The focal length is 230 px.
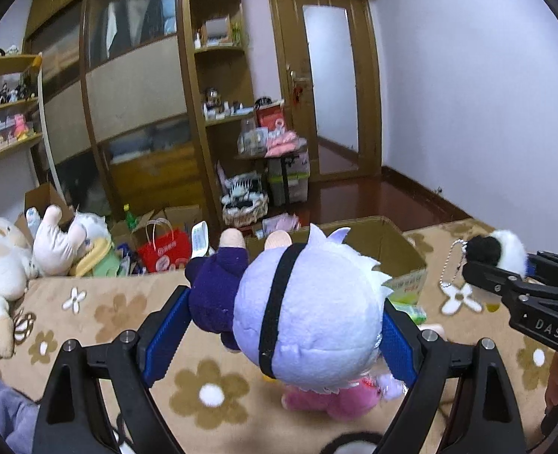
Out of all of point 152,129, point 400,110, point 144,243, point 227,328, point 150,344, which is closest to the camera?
point 150,344

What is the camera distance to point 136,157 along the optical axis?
1.198 metres

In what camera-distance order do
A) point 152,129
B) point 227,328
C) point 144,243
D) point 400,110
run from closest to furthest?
point 227,328
point 144,243
point 152,129
point 400,110

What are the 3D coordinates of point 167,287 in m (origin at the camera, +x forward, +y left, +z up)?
(0.434, 0.233, -0.127)

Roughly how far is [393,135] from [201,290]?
220.0 centimetres

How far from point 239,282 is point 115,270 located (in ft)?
2.867

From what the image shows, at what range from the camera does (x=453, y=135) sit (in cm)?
110.4

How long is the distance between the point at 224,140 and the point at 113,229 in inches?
33.96

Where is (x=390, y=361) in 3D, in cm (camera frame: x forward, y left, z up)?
(7.3, -4.4, -5.3)

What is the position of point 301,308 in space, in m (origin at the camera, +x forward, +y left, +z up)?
(0.078, -0.008, -0.029)

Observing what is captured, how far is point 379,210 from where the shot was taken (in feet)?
5.088

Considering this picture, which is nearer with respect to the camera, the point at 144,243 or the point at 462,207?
the point at 144,243

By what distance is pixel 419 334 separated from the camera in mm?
67

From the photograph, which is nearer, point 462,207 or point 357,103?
point 462,207

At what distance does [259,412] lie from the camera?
0.216 meters

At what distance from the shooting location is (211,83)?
1205 millimetres

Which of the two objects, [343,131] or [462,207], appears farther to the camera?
[343,131]

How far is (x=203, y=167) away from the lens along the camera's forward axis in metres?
1.225

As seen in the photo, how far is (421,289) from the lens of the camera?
0.259m

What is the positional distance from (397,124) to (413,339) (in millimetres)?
2134

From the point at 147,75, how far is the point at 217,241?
1086mm

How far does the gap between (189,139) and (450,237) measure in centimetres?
131.6

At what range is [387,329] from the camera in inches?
3.16
